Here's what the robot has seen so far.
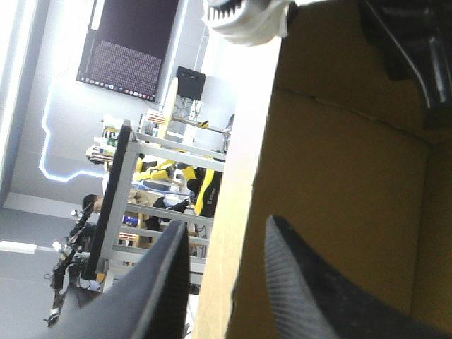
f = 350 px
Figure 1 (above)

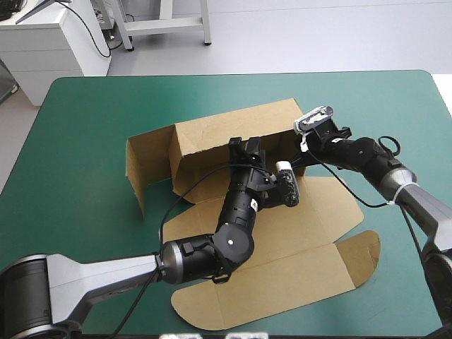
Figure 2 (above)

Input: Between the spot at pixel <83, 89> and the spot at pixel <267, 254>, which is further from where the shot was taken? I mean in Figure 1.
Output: The spot at pixel <83, 89>.
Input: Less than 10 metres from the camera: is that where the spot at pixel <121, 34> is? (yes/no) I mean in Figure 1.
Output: Yes.
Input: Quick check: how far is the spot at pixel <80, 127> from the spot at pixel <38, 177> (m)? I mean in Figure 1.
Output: 0.93 metres.
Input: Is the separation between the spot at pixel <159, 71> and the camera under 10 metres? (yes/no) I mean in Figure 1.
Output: Yes.
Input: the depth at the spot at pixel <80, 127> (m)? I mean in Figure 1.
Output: 5.07 metres.
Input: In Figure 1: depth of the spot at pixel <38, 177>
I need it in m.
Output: 5.03 metres.
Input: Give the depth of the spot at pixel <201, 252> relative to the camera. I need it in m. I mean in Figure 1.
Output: 3.29 metres.
